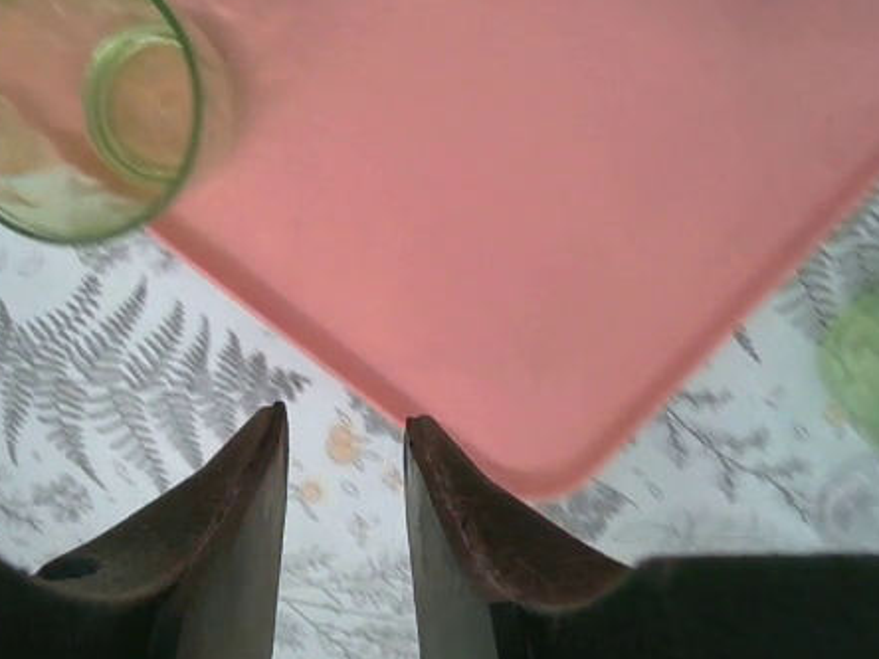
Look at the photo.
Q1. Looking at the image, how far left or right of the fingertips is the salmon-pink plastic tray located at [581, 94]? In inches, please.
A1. Approximately 3.4 inches right.

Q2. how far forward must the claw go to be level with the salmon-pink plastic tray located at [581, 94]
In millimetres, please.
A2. 175 millimetres ahead.

